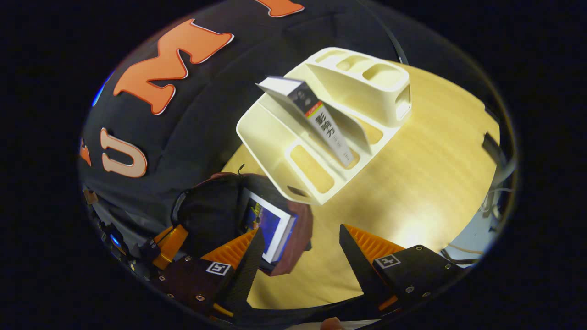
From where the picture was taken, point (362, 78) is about 0.194 meters away.
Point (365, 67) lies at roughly 0.200 meters from the camera.
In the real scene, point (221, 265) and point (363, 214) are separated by 0.287 meters, point to point.
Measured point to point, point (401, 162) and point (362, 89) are 0.187 meters apart.
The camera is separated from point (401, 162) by 0.250 meters.
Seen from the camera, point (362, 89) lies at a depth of 0.221 meters.
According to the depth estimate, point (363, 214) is 0.273 meters from the camera.
